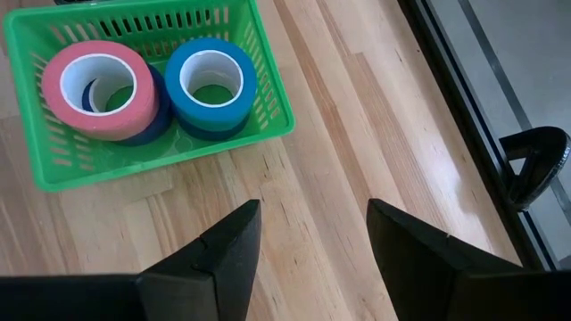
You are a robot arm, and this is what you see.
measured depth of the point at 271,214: 23.5 cm
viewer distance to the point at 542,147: 27.8 cm
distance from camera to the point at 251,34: 21.5 cm
